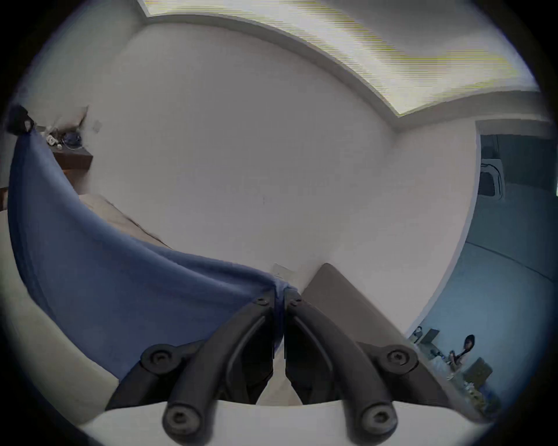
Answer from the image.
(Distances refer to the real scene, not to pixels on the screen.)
Measured point to point, the spot at pixel <335, 132> and the spot at pixel <311, 118> are 8.2 inches apart.
Along the camera's viewing axis, the spot at pixel <335, 132> is 42.5 inches out.
The distance from the camera to the spot at pixel <213, 202> comes out to 41.0 inches.
Going straight from the spot at pixel <136, 193> to the spot at pixel <281, 137> covers 45.2 inches.
Along the camera's viewing axis, the spot at pixel <136, 193> is 36.5 inches out.
